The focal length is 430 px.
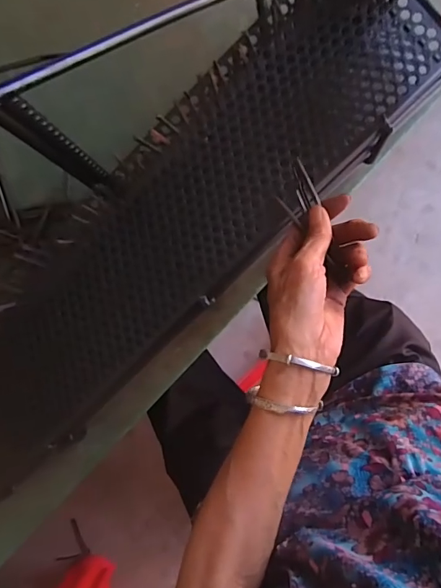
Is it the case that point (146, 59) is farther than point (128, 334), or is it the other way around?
point (146, 59)

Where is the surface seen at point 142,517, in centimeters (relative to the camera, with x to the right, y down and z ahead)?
(-22.2, 63.9, 115.6)

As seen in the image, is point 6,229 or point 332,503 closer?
point 332,503

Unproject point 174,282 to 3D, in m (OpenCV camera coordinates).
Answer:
(-0.042, -0.008, 0.401)

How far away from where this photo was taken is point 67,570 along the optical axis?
1.09 m

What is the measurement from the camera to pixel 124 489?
3.805ft

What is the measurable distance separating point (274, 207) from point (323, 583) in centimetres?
30.5

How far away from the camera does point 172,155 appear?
411 mm

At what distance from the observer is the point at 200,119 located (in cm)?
40.9

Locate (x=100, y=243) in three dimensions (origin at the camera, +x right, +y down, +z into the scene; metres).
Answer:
(-0.112, -0.045, 0.417)

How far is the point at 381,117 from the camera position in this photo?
1.258ft

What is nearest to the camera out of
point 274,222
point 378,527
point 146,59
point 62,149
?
point 378,527

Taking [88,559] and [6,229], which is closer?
[6,229]

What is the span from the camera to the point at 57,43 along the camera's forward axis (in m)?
0.53

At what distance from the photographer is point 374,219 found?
1.04 metres

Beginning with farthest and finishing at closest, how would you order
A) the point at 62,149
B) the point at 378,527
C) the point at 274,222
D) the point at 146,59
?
the point at 146,59, the point at 274,222, the point at 62,149, the point at 378,527

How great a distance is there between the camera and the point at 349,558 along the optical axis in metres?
0.27

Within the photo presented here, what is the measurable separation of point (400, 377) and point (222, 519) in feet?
0.92

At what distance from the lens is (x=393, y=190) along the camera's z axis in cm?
102.8

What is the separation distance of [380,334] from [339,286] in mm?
177

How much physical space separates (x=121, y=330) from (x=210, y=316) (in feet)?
0.35

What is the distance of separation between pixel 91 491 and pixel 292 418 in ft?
3.32

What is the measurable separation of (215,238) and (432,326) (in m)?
0.81
